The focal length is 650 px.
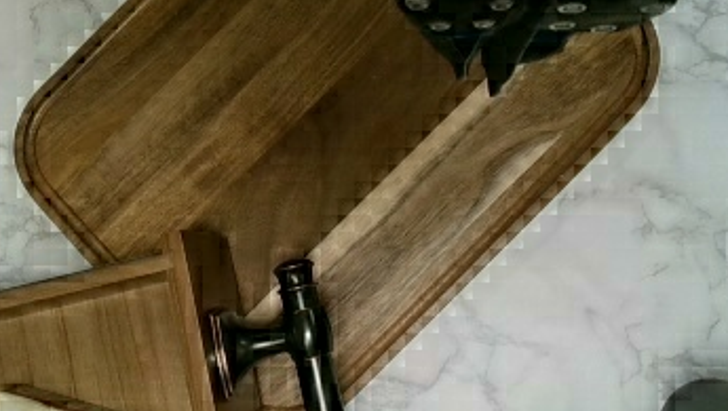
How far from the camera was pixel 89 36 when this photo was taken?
0.473 m

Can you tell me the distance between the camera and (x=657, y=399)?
17.06 inches

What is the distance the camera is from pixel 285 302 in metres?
0.378

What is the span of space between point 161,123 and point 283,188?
100mm

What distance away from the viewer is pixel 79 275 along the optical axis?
1.160ft

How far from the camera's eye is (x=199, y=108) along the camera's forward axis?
46.0 cm

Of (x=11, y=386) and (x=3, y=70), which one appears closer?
(x=11, y=386)

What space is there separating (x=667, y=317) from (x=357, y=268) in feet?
0.682

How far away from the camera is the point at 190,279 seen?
35.1 centimetres

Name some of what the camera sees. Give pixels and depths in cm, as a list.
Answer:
- cutting board (247, 125): 45.6 cm

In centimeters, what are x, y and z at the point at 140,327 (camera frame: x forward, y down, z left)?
(43.2, 8.1, 14.8)

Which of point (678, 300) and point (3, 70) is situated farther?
point (3, 70)

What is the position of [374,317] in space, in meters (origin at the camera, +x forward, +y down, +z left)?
(0.439, 0.075, -0.007)

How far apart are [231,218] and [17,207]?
0.523ft

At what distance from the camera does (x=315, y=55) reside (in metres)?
0.458

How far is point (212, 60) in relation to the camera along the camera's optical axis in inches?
18.22

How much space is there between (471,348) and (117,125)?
0.293 m
